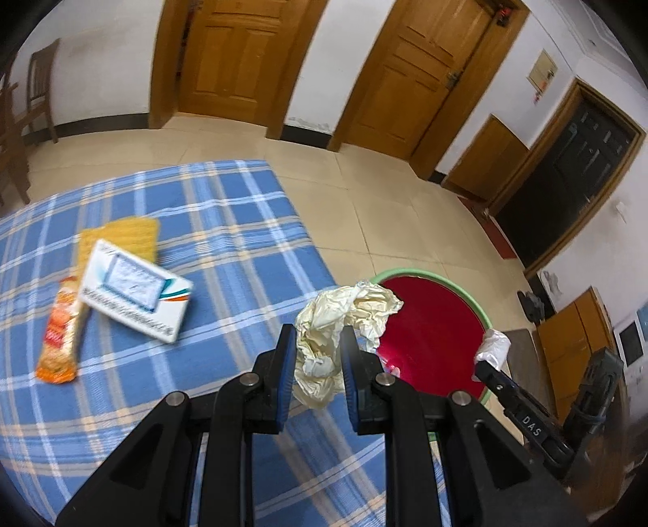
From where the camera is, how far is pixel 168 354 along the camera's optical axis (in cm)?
16.4

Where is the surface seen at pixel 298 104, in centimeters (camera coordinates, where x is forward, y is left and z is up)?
(138.0, 14.9, 107.2)

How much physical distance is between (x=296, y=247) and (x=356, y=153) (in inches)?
71.63

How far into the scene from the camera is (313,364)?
0.116m

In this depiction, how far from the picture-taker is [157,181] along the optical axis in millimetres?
265

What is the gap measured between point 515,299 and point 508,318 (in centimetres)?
29.5

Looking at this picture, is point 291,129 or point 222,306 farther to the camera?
point 291,129

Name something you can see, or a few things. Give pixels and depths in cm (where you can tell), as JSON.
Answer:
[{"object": "orange snack packet", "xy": [58, 337]}, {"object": "white box", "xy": [135, 290], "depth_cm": 14.3}, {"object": "blue plaid tablecloth", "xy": [226, 227], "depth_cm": 25.8}]

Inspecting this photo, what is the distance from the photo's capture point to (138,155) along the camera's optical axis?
42.02 inches

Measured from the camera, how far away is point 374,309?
12.7 cm

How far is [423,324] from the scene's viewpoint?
42.9 cm

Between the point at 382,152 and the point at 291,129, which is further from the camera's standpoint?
the point at 382,152

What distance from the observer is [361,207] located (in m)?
1.376

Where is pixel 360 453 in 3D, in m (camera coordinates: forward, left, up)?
(0.162, -0.032, -0.152)

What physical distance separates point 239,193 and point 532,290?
2.487m

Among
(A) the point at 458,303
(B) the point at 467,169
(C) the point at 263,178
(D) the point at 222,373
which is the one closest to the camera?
(D) the point at 222,373

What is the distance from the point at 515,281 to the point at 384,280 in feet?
6.601

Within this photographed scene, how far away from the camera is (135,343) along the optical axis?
0.156 metres
